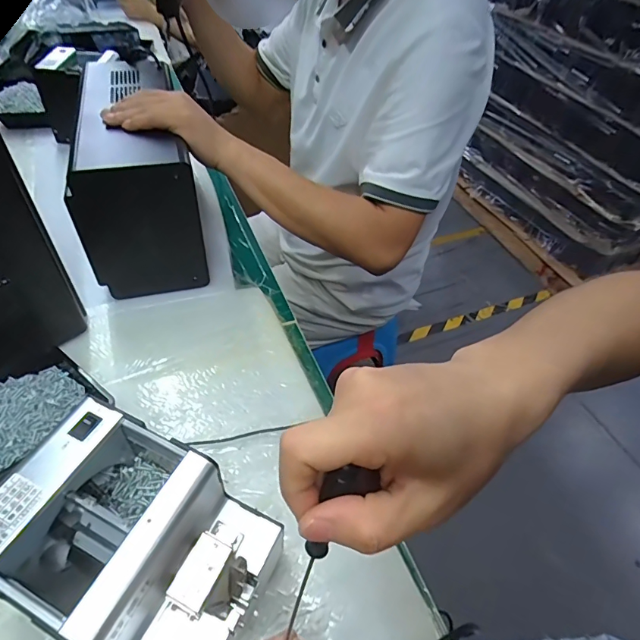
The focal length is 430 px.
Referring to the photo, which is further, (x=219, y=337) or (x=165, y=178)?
(x=219, y=337)

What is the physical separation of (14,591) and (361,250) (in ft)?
1.544

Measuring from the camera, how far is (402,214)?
1.829 feet

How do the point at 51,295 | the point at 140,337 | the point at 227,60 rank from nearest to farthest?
the point at 51,295
the point at 140,337
the point at 227,60

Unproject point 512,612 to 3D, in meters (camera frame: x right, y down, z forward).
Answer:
(0.456, 0.691, 1.025)

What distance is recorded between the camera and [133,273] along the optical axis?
58.1 cm

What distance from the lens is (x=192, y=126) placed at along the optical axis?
0.537m

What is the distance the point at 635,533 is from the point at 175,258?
1.353 m

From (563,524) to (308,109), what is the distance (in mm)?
1170

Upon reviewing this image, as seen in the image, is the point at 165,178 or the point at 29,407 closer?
the point at 29,407

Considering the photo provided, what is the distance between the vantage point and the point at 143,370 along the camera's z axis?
53.1cm

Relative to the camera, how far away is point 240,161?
56.2 centimetres

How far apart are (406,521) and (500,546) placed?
1.104 meters

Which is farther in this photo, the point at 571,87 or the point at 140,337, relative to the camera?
the point at 571,87

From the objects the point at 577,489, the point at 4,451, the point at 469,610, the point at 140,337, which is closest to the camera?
the point at 4,451

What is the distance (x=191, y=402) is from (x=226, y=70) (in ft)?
2.427

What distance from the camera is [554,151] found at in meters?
1.612

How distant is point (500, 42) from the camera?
177.0cm

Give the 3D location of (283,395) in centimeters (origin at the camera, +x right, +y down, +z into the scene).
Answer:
(-4.4, 9.0, 51.6)

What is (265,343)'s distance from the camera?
0.563 m

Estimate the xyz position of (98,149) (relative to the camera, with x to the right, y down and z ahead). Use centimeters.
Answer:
(-25.5, -19.6, 49.8)

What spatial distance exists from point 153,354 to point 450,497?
45.0 centimetres

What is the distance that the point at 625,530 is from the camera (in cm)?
115.9
